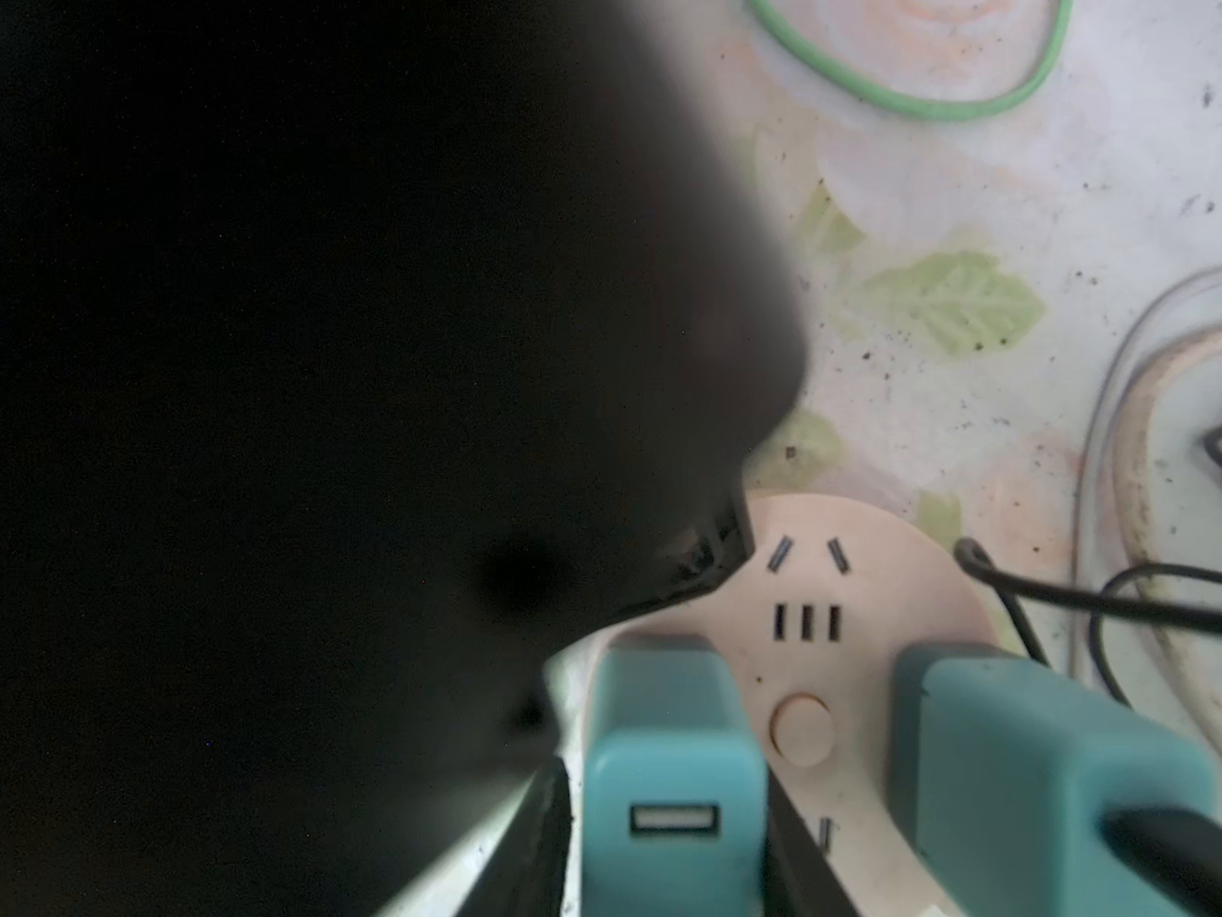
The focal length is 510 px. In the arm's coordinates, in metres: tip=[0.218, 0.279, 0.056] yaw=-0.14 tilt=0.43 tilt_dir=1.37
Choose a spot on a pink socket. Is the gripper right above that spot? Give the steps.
Pink socket: at (807, 579)
Where the gripper would land: (647, 779)
Gap right in the image ≈ 0.037 m
Gap up in the image ≈ 0.029 m
Image right, in the arm's axes = (cos(yaw), sin(yaw)) = (cos(-0.14), sin(-0.14)) = (0.990, -0.140)
Image up, in the arm's axes = (-sin(yaw), cos(yaw)) = (0.140, 0.990)
Move = gap right × image right + gap up × image up = 0.037 × (0.990, -0.140) + 0.029 × (0.140, 0.990) = (0.041, 0.024) m
Target = tip + move = (0.218, 0.279) + (0.041, 0.024) = (0.259, 0.303) m
Distance to move = √(0.041² + 0.024²) = 0.048 m
Lined up (within 0.02 m)? 0.048 ≥ 0.02, so no
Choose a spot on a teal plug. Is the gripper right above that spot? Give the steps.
Teal plug: at (672, 708)
Where the gripper would land: (647, 779)
Gap right in the image ≈ 0.003 m
Gap up in the image ≈ 0.019 m
Image right, in the arm's axes = (cos(yaw), sin(yaw)) = (cos(-0.14), sin(-0.14)) = (0.990, -0.140)
Image up, in the arm's axes = (-sin(yaw), cos(yaw)) = (0.140, 0.990)
Move = gap right × image right + gap up × image up = 0.003 × (0.990, -0.140) + 0.019 × (0.140, 0.990) = (0.006, 0.018) m
Target = tip + move = (0.218, 0.279) + (0.006, 0.018) = (0.224, 0.297) m
Distance to move = √(0.006² + 0.018²) = 0.019 m
Lined up (within 0.02 m)? 0.019 < 0.02, so yes
